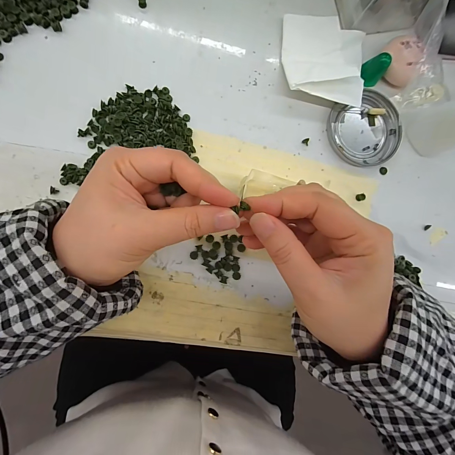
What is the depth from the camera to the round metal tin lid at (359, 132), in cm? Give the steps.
Edges: (365, 88), (365, 167)
True span across the line of sight ≈ 8.3 cm
Apparent span = 167 - 88 = 79 px
Focal length ≈ 260 px
Depth = focal length * true span / apparent span = 260 * 8.3 / 79 = 27.3 cm
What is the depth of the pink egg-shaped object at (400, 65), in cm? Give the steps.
Edges: (402, 35), (402, 88)
True span across the line of sight ≈ 5.4 cm
Apparent span = 88 - 35 = 53 px
Depth = focal length * true span / apparent span = 260 * 5.4 / 53 = 26.5 cm
